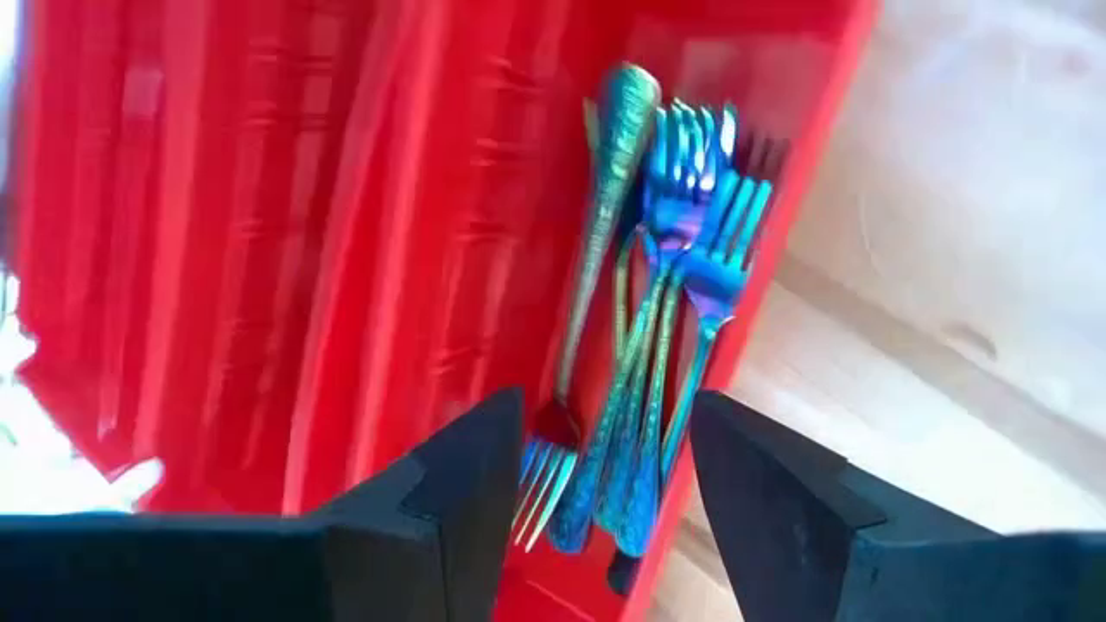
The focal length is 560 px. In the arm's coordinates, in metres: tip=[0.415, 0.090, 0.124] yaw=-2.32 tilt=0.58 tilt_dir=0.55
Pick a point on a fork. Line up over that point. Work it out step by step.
Fork: at (631, 87)
Spot straight below the gripper: (760, 311)
Gap right in the image ≈ -0.040 m
Gap up in the image ≈ 0.079 m
Image right, in the arm's axes = (cos(yaw), sin(yaw)) = (cos(-2.32), sin(-2.32)) = (-0.681, -0.732)
Image up, in the arm's axes = (-sin(yaw), cos(yaw)) = (0.732, -0.681)
Move = gap right * image right + gap up * image up = -0.040 * (-0.681, -0.732) + 0.079 * (0.732, -0.681) = (0.085, -0.025) m
Goal = tip + move = (0.415, 0.090) + (0.085, -0.025) = (0.500, 0.065) m
Length of the move = sqrt(0.085^2 + (-0.025)^2) = 0.089 m
Already lined up (within 0.02 m)? 0.089 >= 0.02, so no
